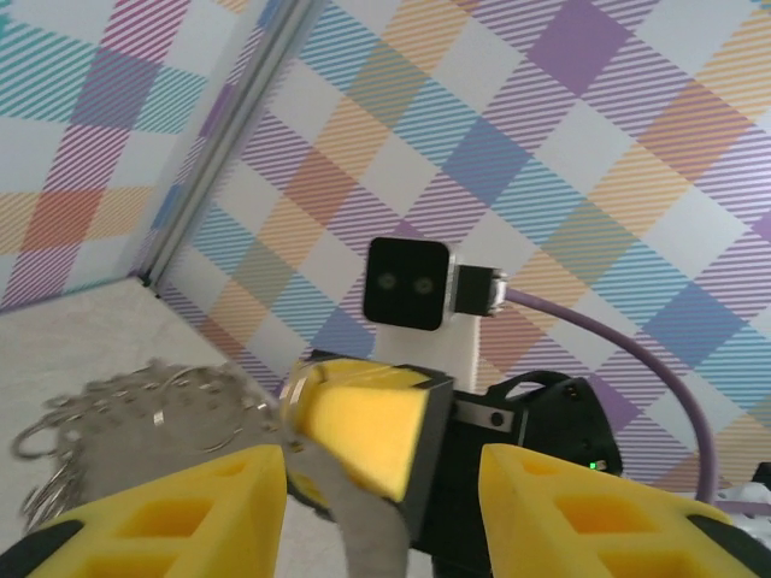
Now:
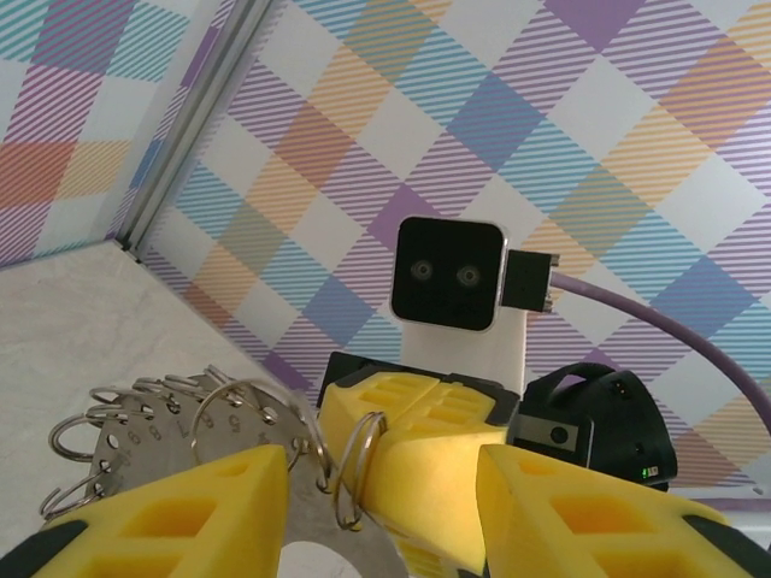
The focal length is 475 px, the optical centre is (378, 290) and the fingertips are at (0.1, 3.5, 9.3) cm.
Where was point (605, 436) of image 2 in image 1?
[558, 433]
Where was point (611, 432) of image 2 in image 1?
[563, 429]
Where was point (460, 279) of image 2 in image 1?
[417, 288]
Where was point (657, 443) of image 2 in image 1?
[602, 440]
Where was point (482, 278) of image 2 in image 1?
[434, 287]
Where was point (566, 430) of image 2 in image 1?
[503, 415]
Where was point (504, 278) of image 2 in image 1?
[455, 289]
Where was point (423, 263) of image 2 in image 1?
[388, 275]
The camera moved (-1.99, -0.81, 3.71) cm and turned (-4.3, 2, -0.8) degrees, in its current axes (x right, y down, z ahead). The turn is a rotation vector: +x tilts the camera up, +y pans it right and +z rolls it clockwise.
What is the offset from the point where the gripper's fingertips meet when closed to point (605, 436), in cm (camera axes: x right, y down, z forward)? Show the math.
Same point in image 1: (558, 433)
Lens distortion: small
Without the rotation = (558, 433) rotated by (4.3, -2, 0.8) degrees = (534, 396)
Shift in x = 534 − 605 = -71 px
Pixels from centre = 534 − 378 = 156 px
Depth = (focal length × move right − pixels from centre × move ahead) ÷ shift = (475 × (-1.99) − 156 × 3.71) ÷ (-71) = (-945.25 − 578.76) ÷ (-71) = -1524.01 ÷ (-71) = 21.5 cm
Right of the camera = (x − centre x) × depth ÷ focal length = (605 − 378) × 21.5 ÷ 475 = 10.3 cm
Down from the camera = (y − centre y) × depth ÷ focal length = (436 − 290) × 21.5 ÷ 475 = 6.6 cm
From the fingertips = (right, down, depth) − fingertips = (10.3, 6.6, 21.5) − (0.1, 3.5, 9.3) = (10.2, 3.1, 12.2) cm
Between the fingers? no
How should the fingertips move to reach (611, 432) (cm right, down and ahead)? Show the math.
Same point in image 1: (563, 429)
Lens distortion: small
Without the rotation = (563, 429) rotated by (4.3, -2, 0.8) degrees = (539, 392)
Shift in x = 539 − 611 = -72 px
Pixels from centre = 539 − 378 = 161 px
Depth = (focal length × move right − pixels from centre × move ahead) ÷ shift = (475 × (-1.99) − 161 × 3.71) ÷ (-72) = (-945.25 − 597.31) ÷ (-72) = -1542.56 ÷ (-72) = 21.4 cm
Right of the camera = (x − centre x) × depth ÷ focal length = (611 − 378) × 21.4 ÷ 475 = 10.5 cm
Down from the camera = (y − centre y) × depth ÷ focal length = (432 − 290) × 21.4 ÷ 475 = 6.4 cm
From the fingertips = (right, down, depth) − fingertips = (10.5, 6.4, 21.4) − (0.1, 3.5, 9.3) = (10.4, 2.9, 12.1) cm
Between the fingers? no
